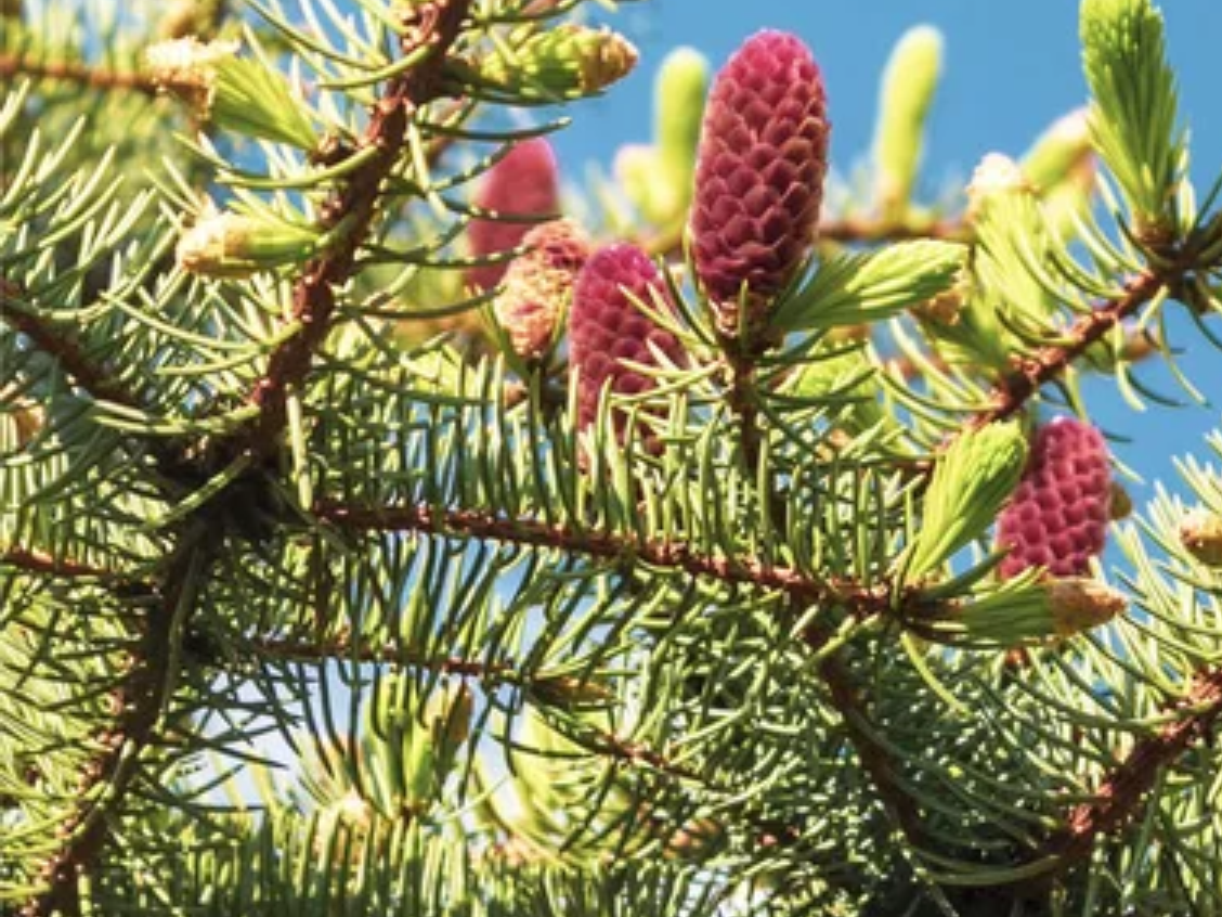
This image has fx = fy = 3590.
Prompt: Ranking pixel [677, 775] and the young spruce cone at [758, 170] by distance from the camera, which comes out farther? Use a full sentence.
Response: Seen from the camera, of pixel [677, 775] and the young spruce cone at [758, 170] the further one is pixel [677, 775].

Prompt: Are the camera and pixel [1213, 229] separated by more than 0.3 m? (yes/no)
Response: Yes.

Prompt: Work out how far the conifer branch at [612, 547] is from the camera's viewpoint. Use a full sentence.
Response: The conifer branch at [612, 547] is at a depth of 0.588 m.

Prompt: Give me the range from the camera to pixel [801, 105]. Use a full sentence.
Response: The range from the camera to pixel [801, 105] is 0.538 m.

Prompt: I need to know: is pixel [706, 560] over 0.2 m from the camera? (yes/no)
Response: Yes.

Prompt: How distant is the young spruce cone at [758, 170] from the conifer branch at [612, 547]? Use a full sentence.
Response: The distance separating the conifer branch at [612, 547] and the young spruce cone at [758, 170] is roughly 0.082 m.

